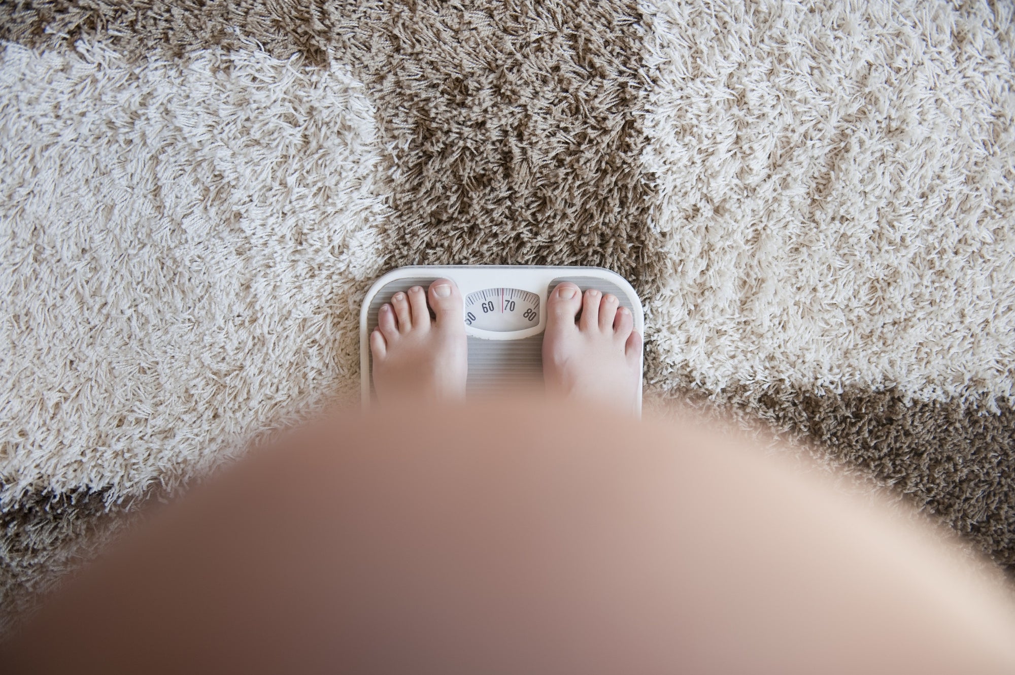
Compute the depth of the scale dial at pixel <501, 309> in camera coordinates. (in centimeters)
about 69.3 centimeters

Compute the depth of the bathroom scale at pixel <495, 317> in camera coordinates. (in centimeters)
about 69.4 centimeters

Roughly how long would you say the scale dial at pixel <501, 309> is in centimeters?
about 6.9 centimeters

I'm curious how long the bathroom scale at pixel <495, 317> is. (in centimeters)
about 26.5 centimeters

